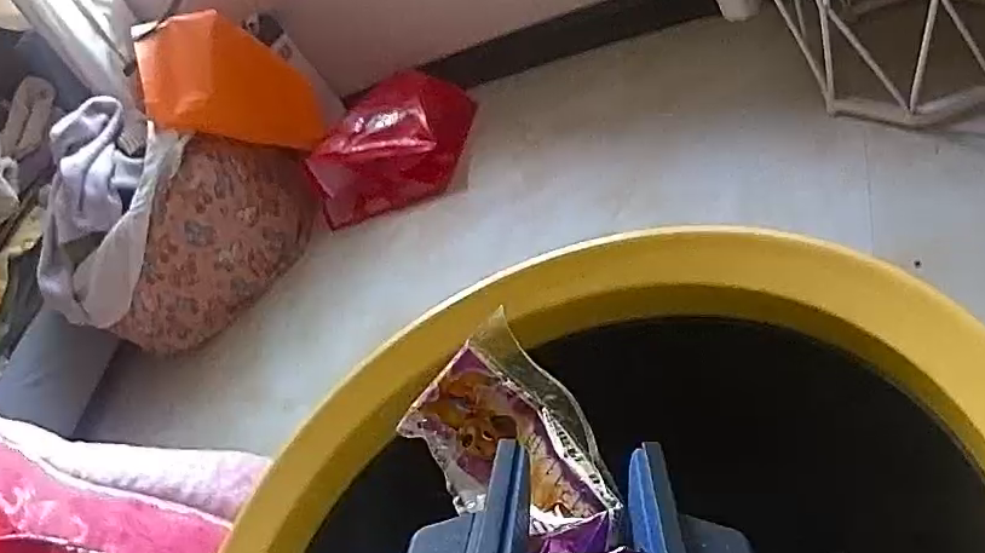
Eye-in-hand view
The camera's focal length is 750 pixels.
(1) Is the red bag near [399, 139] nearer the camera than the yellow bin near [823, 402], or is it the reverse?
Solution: the yellow bin
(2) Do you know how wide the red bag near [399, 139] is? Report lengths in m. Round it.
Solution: approx. 0.37 m
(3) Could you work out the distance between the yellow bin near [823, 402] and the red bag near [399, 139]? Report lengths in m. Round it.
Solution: approx. 1.28 m
